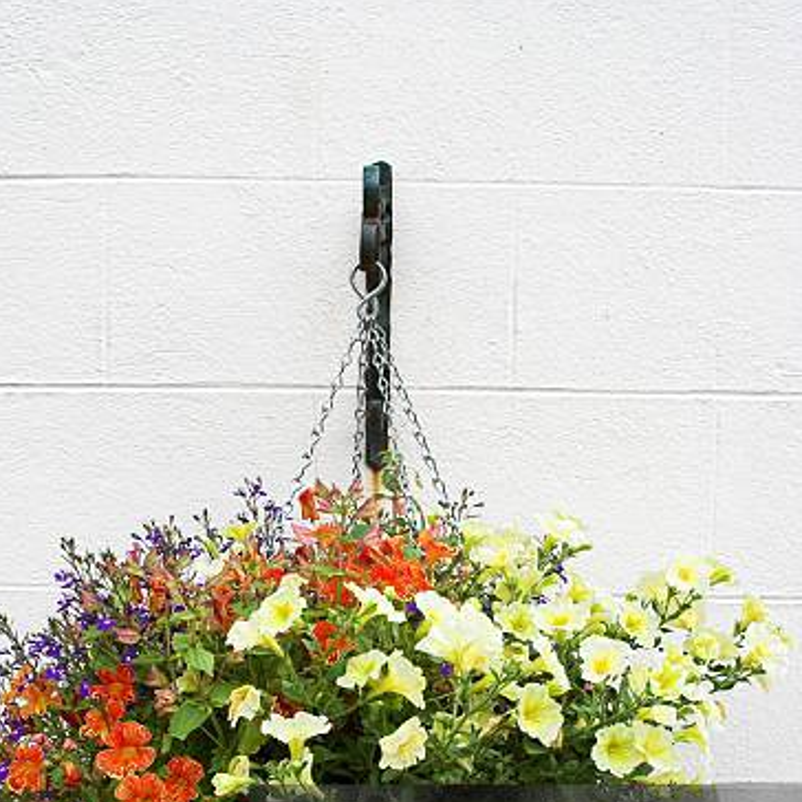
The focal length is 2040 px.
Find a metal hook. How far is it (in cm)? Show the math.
Position in the image: (377, 305)
Edge pixels: (375, 470), (377, 164)
Size in the image = √((377 - 375)² + (470 - 164)²) = 306 px
Physical size ≈ 31.9 cm
Distance = focal length · physical size / size in the image = 2040 · 31.9 / 306 = 212.7 cm
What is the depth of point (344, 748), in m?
1.82
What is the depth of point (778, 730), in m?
2.24
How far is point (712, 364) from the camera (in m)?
2.20
